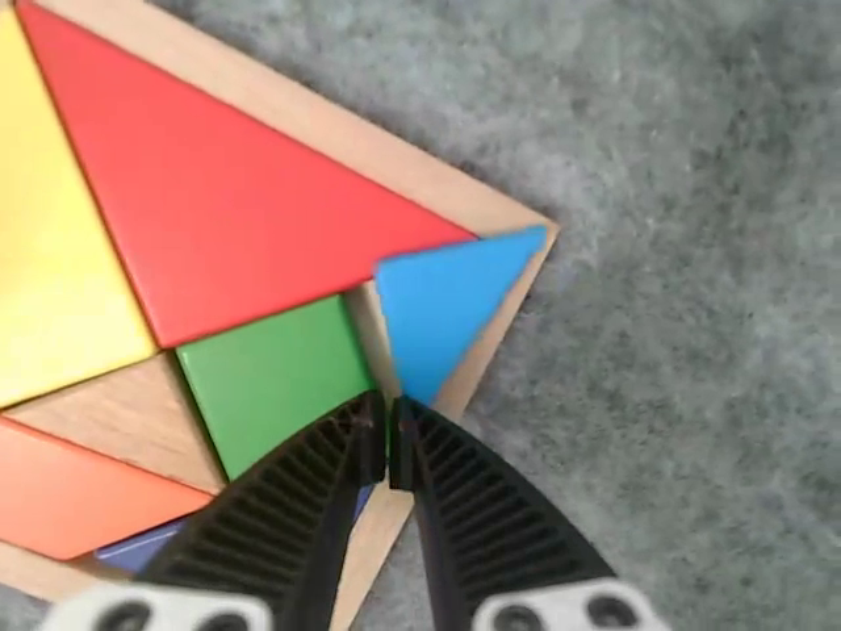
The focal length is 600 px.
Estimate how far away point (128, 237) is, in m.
0.12
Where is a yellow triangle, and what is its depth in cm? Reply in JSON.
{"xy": [59, 291], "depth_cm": 11.9}
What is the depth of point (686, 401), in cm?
14.3
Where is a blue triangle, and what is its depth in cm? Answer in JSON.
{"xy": [447, 303], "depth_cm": 12.6}
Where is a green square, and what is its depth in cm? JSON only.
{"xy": [270, 375], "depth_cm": 12.6}
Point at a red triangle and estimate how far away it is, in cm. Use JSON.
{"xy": [238, 212], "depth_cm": 12.0}
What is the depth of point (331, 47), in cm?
12.5
